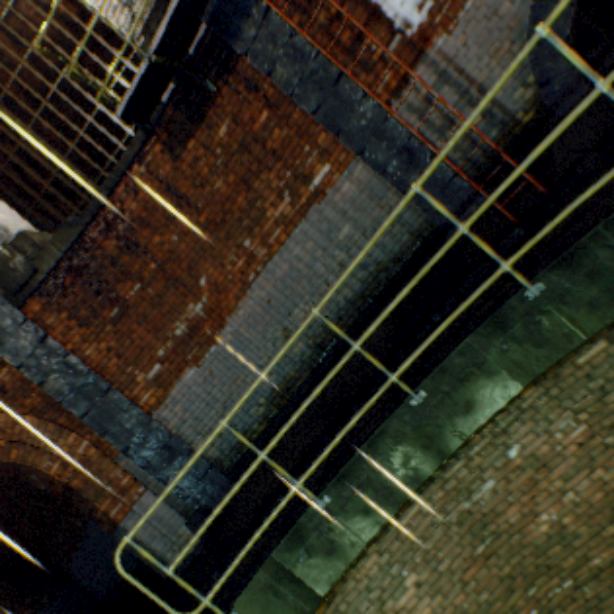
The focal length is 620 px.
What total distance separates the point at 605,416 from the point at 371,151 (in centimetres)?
459

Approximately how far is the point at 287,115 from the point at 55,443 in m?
5.66

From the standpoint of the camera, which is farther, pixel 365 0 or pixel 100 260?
pixel 100 260

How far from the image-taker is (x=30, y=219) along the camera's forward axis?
13.3 metres

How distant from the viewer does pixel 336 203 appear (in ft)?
30.1

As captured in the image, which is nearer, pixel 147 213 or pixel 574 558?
pixel 574 558

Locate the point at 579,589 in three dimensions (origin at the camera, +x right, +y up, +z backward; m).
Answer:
(2.89, -3.00, -6.22)

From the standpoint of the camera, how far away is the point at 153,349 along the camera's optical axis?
31.2 feet

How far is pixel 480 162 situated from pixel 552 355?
3.75 m

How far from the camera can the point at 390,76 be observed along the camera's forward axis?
8462mm

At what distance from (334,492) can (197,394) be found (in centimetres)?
399

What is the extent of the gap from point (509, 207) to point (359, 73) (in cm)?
259

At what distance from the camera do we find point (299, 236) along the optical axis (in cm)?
937

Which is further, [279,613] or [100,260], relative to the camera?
[100,260]

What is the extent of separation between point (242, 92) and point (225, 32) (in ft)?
2.40

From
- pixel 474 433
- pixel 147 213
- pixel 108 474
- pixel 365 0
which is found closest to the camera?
pixel 474 433

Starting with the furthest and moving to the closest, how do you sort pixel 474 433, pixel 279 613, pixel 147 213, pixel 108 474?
pixel 147 213, pixel 108 474, pixel 474 433, pixel 279 613

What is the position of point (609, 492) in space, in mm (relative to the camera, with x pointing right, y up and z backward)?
(2980, -1846, -5962)

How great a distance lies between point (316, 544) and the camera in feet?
19.6

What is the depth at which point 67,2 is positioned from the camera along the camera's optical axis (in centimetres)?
1385

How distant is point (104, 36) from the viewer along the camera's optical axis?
16674 millimetres

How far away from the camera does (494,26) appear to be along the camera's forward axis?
7.75 m

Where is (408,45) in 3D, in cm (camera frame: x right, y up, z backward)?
(122, 306, -824)
